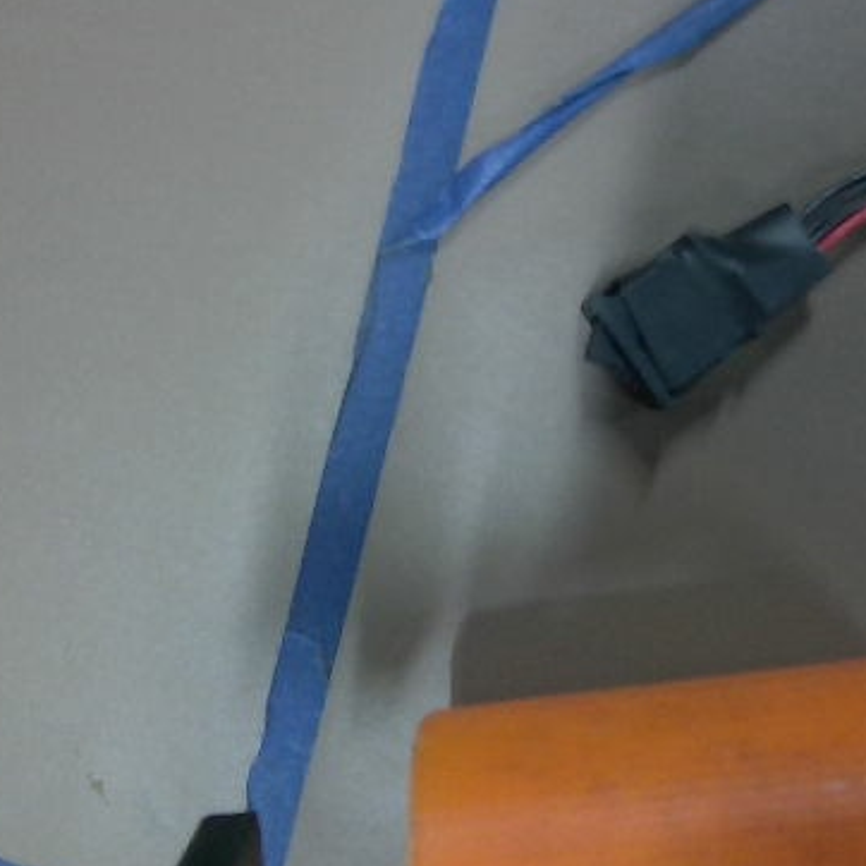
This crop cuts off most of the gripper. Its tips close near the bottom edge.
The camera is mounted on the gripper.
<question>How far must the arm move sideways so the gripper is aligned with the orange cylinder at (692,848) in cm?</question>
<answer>Right: 1.2 centimetres</answer>
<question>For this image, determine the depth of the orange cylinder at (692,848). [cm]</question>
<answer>~14.8 centimetres</answer>
